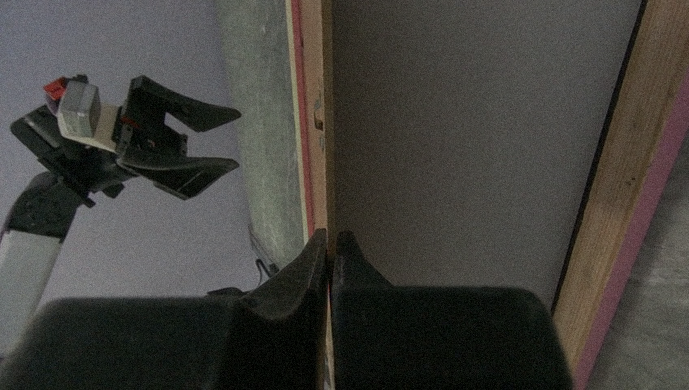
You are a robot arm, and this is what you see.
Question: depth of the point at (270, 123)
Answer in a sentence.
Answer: The camera's distance to the point at (270, 123) comes out to 0.559 m.

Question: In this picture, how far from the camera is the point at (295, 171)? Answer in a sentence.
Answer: Judging by eye, the point at (295, 171) is 0.501 m from the camera.

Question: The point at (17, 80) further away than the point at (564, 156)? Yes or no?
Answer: Yes

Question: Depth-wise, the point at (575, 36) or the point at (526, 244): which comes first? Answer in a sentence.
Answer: Of the point at (575, 36) and the point at (526, 244), the one in front from the camera's view is the point at (575, 36).

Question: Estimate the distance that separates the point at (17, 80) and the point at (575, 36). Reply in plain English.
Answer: Straight-line distance, the point at (17, 80) to the point at (575, 36): 0.861 m.

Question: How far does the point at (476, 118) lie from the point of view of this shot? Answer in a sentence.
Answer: Judging by eye, the point at (476, 118) is 0.154 m from the camera.

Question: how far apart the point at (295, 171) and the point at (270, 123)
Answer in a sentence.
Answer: distance from the point at (295, 171) to the point at (270, 123) is roughly 0.110 m

